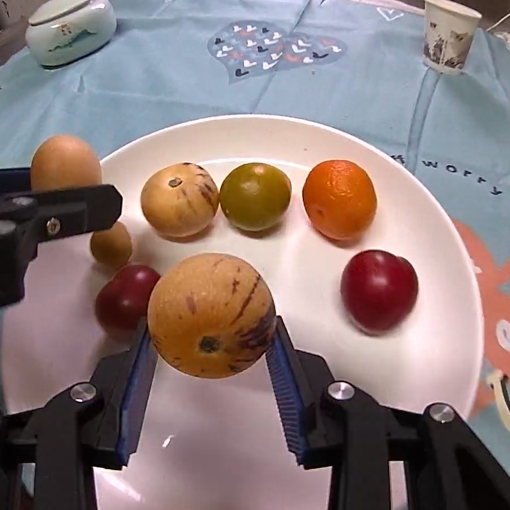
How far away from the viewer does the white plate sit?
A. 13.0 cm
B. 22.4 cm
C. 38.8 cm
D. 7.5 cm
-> A
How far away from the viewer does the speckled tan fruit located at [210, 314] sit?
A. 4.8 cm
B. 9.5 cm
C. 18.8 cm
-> B
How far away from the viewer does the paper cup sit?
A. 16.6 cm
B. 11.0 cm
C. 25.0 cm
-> C
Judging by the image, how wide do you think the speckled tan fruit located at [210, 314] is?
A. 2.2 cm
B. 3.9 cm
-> B
